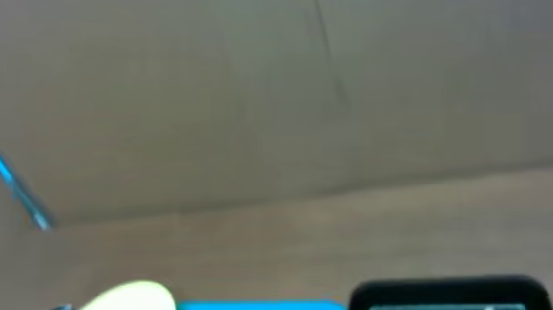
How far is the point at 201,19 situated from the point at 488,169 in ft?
1.603

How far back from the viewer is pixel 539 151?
1.923ft

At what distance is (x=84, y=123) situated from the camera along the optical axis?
2.652ft

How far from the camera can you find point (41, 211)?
0.999 meters

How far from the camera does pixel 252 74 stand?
2.133 ft

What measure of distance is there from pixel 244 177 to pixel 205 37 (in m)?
0.254

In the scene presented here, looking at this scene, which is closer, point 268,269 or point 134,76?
point 268,269

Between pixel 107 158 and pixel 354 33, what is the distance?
54.7 cm

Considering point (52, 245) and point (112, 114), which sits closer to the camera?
point (112, 114)

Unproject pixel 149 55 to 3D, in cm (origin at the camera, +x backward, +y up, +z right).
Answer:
(-68.4, 16.3, -20.8)

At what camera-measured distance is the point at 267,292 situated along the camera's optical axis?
0.549m

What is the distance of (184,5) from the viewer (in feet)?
2.052

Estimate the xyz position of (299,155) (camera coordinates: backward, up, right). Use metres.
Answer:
(-0.702, -0.002, 0.039)

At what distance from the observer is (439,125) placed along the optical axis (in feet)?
1.999

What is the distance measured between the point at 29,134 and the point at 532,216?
3.049 ft

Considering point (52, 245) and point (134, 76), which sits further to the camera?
point (52, 245)

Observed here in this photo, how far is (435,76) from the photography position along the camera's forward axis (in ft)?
1.892

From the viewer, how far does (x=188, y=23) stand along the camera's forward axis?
2.093 feet

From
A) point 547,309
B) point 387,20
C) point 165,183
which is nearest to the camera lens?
point 547,309

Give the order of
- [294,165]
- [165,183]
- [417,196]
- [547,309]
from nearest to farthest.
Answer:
[547,309]
[417,196]
[294,165]
[165,183]

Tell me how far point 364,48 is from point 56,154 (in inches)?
26.74

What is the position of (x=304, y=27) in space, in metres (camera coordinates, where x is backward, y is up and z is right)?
(-0.592, 0.179, 0.039)

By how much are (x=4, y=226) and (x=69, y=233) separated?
20.3 cm
